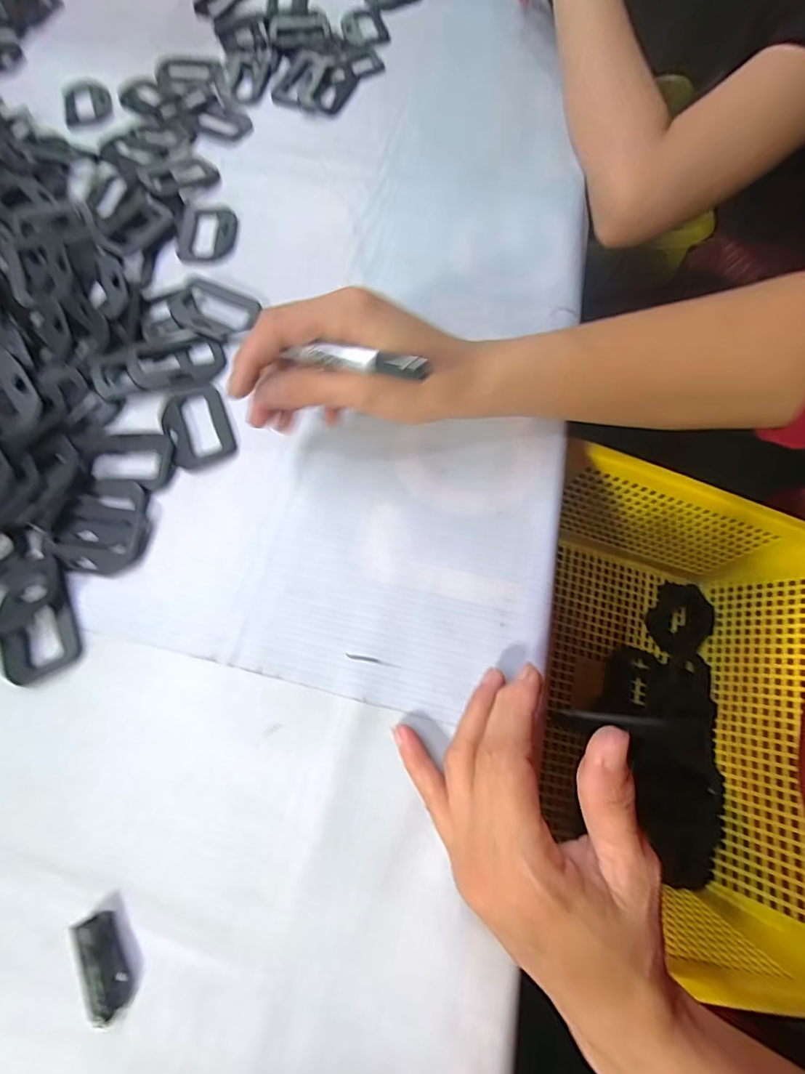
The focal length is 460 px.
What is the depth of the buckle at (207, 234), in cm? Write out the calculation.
Edge pixels: (177, 235), (237, 235)
Actual size ≈ 4.8 cm
Size in pixels = 237 - 177 = 60 px
Distance from the camera = focal length · actual size / size in pixels = 460 · 4.8 / 60 = 36.8 cm
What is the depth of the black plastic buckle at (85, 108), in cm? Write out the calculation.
Edge pixels: (63, 105), (112, 105)
Actual size ≈ 4.5 cm
Size in pixels = 112 - 63 = 49 px
Distance from the camera = focal length · actual size / size in pixels = 460 · 4.5 / 49 = 42.2 cm
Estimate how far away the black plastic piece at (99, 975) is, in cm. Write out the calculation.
Edge pixels: (91, 914), (114, 1019)
Actual size ≈ 4.7 cm
Size in pixels = √((114 - 91)² + (1019 - 914)²) = 107 px
Distance from the camera = focal length · actual size / size in pixels = 460 · 4.7 / 107 = 20.2 cm
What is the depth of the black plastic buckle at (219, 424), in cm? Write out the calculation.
Edge pixels: (183, 391), (209, 467)
Actual size ≈ 5.2 cm
Size in pixels = √((209 - 183)² + (467 - 391)²) = 80 px
Distance from the camera = focal length · actual size / size in pixels = 460 · 5.2 / 80 = 29.9 cm
